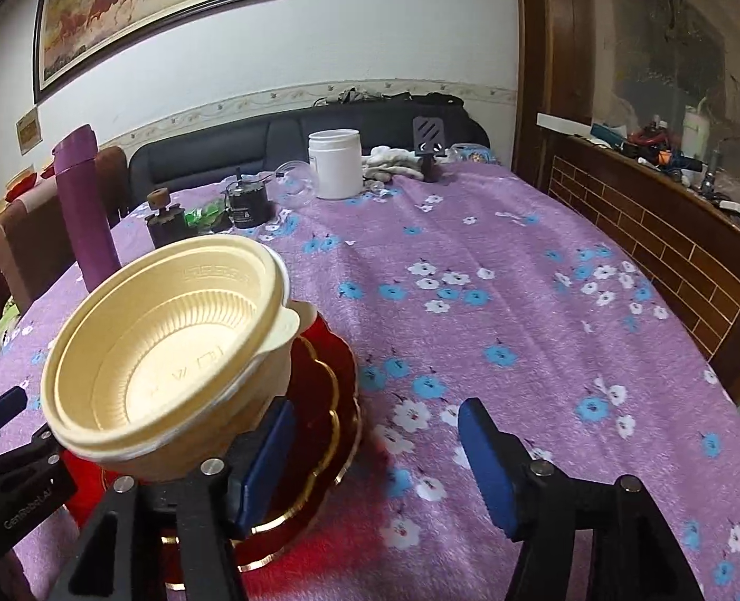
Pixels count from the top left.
I want to know how far the spot at (568,254) is from the camera. Use cm. A rough figure will do. Tell me briefly. Answer: The spot at (568,254) appears at a camera distance of 34 centimetres.
I want to know how far the spot at (126,280) is from the camera. Use cm. A rough figure will do. Tell me briefly. Answer: The spot at (126,280) appears at a camera distance of 17 centimetres.
I want to know how far the spot at (568,420) is from the camera. Use cm. A rough figure will do. Tell me briefly. Answer: The spot at (568,420) appears at a camera distance of 18 centimetres.
I want to know how far the spot at (327,542) is from the camera. Use cm. A rough figure will do. Tell me briefly. Answer: The spot at (327,542) appears at a camera distance of 13 centimetres.
I want to know how far the spot at (532,338) is from the camera. Use cm. A rough figure will do. Tell me briefly. Answer: The spot at (532,338) appears at a camera distance of 24 centimetres.
I want to know how far the spot at (319,54) is from the camera. Use cm. A rough figure will do. Tell me briefly. Answer: The spot at (319,54) appears at a camera distance of 129 centimetres.
